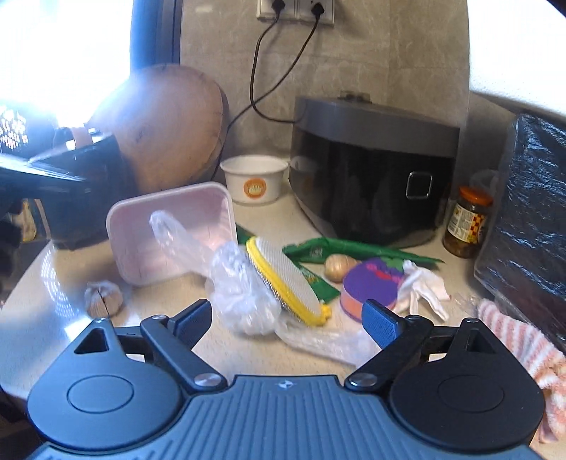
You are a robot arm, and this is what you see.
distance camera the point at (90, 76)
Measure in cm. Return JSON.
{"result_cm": 51.1}
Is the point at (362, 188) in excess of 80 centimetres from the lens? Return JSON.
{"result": false}
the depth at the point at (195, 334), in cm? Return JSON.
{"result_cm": 11.3}
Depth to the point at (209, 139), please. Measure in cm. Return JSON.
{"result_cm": 49.3}
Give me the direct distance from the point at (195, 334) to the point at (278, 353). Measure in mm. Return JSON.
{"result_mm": 153}
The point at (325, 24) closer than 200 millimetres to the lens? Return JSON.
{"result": false}
